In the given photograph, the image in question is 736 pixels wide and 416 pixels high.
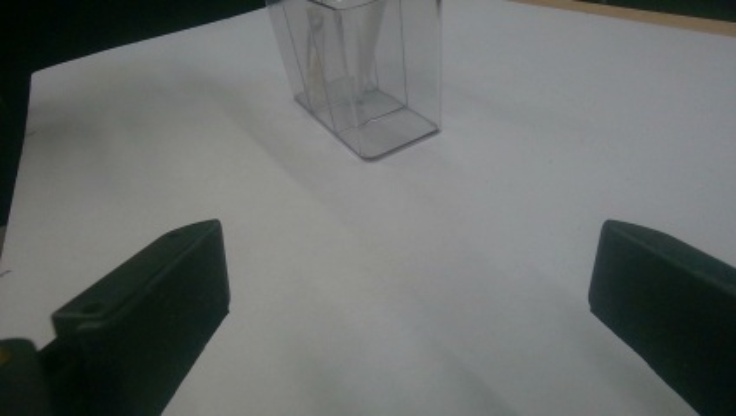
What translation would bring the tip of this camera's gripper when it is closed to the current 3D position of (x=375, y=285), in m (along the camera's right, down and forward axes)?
(-0.005, 0.027, 0.049)

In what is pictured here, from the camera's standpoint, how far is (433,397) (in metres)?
0.124

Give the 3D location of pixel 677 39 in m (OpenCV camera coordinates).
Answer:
(0.254, -0.139, 0.307)

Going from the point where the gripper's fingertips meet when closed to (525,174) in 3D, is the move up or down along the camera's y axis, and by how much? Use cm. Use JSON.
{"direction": "up", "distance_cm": 2.5}

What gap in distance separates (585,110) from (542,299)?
15.9 cm

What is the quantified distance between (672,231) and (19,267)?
1.048 feet

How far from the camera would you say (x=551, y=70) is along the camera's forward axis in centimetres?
29.3

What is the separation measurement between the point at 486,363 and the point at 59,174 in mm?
305

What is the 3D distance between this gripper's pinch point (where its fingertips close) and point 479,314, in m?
0.058

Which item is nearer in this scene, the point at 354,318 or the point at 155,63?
the point at 354,318

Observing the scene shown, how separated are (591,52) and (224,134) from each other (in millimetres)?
301

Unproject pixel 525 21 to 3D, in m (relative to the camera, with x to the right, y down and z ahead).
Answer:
(0.161, -0.191, 0.384)

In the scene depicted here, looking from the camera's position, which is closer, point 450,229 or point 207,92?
point 450,229

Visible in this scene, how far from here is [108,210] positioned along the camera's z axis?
0.743 ft

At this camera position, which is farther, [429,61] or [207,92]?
[207,92]

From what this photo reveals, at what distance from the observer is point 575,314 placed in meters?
0.139

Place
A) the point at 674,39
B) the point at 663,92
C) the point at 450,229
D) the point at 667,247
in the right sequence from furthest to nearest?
the point at 674,39, the point at 663,92, the point at 450,229, the point at 667,247

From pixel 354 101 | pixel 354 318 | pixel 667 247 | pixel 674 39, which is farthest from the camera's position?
pixel 674 39

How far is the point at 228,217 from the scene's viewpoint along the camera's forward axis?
20.7 centimetres

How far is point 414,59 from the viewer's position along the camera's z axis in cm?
20.5

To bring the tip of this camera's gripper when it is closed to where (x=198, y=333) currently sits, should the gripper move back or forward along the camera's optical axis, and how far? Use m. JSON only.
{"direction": "back", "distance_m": 0.043}

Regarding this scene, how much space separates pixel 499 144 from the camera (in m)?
0.227

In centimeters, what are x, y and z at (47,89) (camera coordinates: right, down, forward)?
(-34.8, -12.9, 40.7)

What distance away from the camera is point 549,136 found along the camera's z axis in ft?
0.747

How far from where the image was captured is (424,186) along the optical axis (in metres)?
0.207

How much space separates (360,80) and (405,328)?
125 millimetres

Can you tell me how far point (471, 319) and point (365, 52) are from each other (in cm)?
13.5
